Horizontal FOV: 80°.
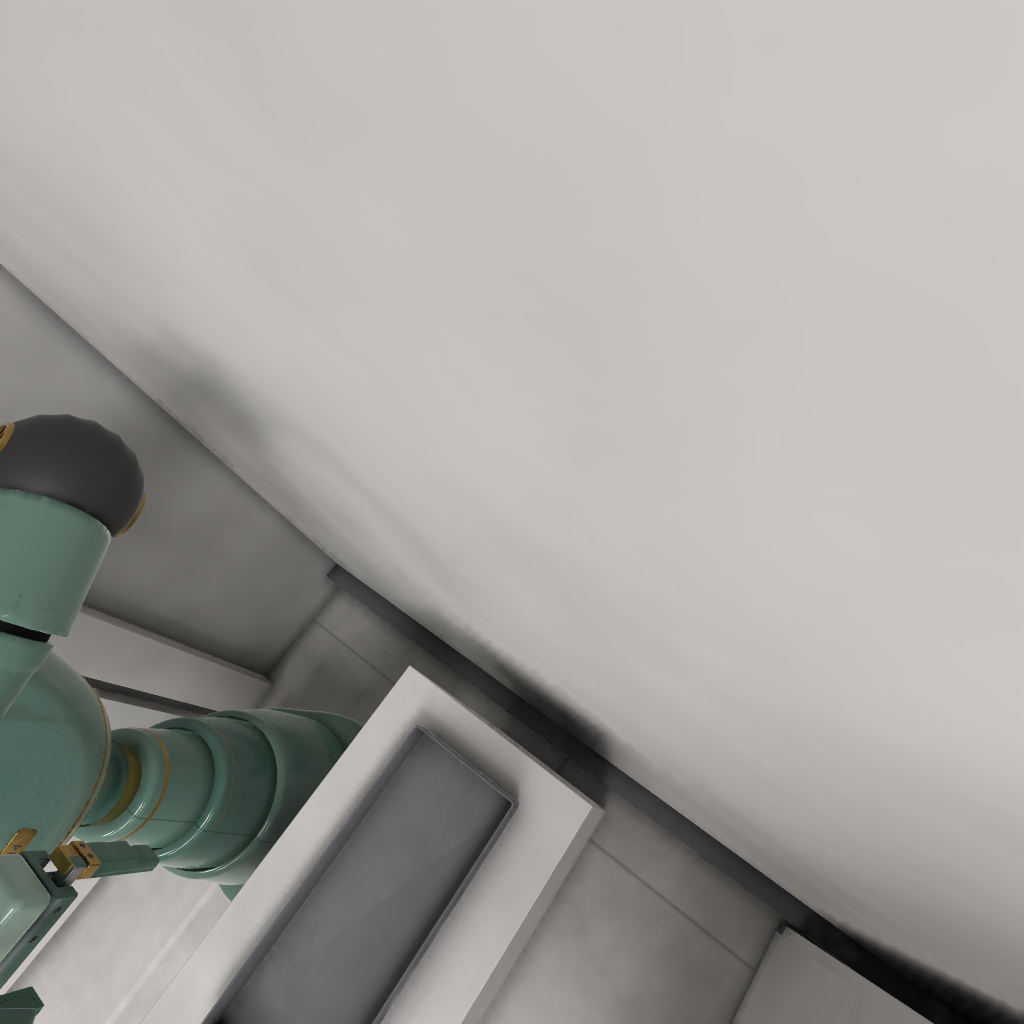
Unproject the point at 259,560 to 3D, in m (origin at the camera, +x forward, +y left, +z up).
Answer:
(1.617, 0.673, -0.129)

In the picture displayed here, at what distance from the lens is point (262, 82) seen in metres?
0.15

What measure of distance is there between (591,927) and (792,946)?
1.485ft

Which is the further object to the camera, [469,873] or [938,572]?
[469,873]

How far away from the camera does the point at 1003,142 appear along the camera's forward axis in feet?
0.24

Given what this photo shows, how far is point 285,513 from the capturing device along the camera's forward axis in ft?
4.84

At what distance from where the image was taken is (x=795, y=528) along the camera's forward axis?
166mm

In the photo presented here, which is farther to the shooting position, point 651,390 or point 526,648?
point 526,648

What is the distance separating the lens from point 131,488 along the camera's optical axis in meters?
0.41

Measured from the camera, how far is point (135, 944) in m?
1.61

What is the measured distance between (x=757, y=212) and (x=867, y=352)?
3.2cm

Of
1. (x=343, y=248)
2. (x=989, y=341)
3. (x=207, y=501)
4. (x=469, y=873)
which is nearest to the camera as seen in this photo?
(x=989, y=341)

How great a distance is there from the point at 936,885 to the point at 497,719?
54.70 inches

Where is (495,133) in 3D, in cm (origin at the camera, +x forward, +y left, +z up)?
(11.9, 0.3, 7.4)

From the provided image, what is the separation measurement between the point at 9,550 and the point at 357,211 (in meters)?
0.32

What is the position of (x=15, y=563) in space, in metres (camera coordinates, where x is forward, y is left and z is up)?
(0.346, 0.283, -0.029)

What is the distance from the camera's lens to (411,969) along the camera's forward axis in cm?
77.2

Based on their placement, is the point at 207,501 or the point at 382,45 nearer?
the point at 382,45

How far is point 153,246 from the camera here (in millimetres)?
327

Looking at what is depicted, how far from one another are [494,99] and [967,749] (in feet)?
0.81

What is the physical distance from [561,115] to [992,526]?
0.378 feet

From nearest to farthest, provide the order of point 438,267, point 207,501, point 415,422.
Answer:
point 438,267, point 415,422, point 207,501

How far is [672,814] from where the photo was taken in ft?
4.78
